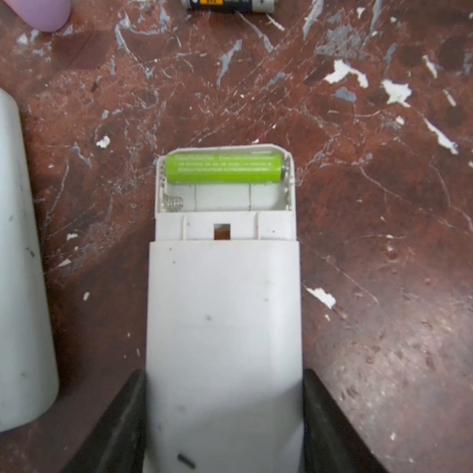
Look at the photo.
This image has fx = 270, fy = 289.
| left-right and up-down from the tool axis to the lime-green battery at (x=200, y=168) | left by 0.8 cm, up by 6.4 cm |
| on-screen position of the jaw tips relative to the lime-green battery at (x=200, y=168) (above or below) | below |
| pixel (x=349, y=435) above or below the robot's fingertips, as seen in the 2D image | below |
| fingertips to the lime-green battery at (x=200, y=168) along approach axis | 3.8 cm |
